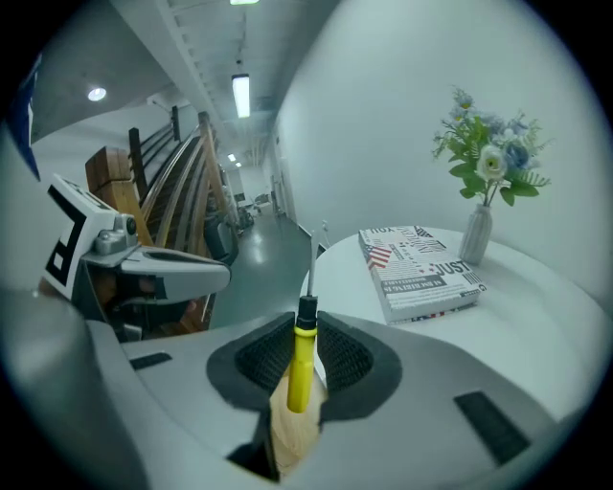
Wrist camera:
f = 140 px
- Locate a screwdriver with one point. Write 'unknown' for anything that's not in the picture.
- (302, 368)
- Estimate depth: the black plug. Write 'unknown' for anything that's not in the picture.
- unknown
